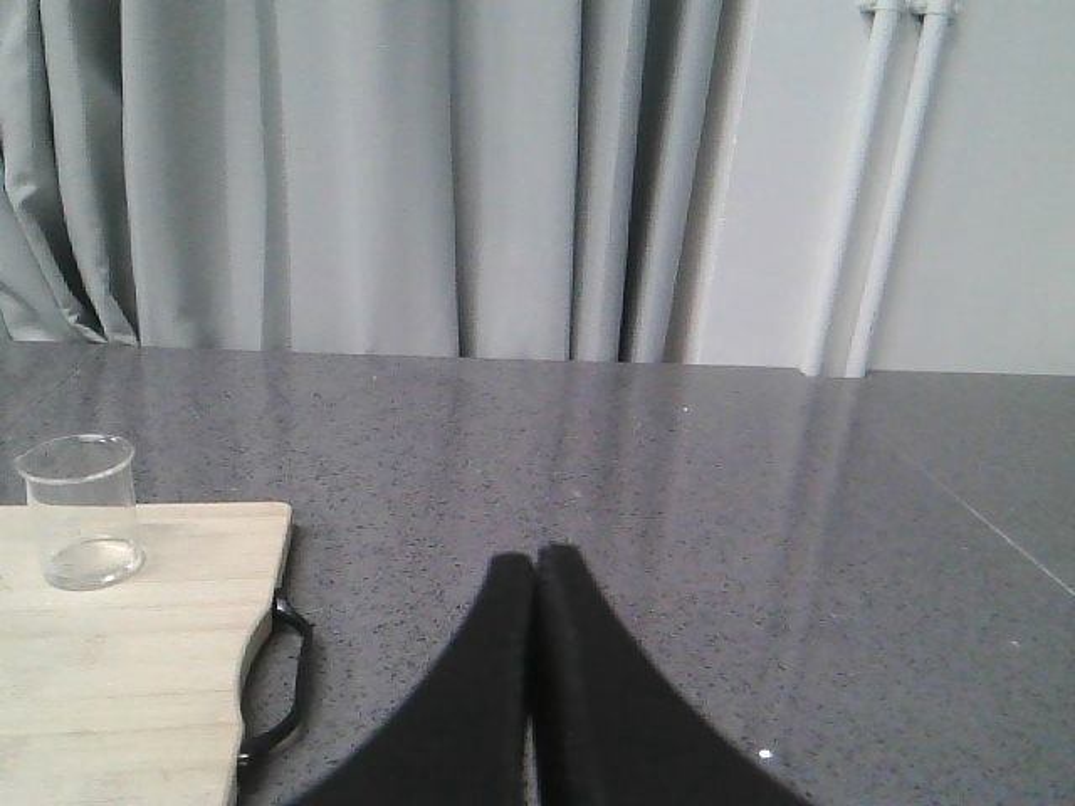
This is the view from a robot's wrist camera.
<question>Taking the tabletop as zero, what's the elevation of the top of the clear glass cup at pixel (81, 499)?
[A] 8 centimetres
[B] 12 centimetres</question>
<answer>A</answer>
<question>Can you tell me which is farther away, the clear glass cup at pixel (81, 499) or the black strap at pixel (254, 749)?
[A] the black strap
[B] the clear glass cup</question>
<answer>B</answer>
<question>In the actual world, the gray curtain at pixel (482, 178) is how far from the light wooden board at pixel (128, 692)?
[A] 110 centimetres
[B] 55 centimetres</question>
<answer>B</answer>
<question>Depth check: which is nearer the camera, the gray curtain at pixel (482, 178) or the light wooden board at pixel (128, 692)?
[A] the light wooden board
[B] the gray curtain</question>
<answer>A</answer>
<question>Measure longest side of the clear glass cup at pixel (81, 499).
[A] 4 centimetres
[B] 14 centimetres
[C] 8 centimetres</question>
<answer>C</answer>
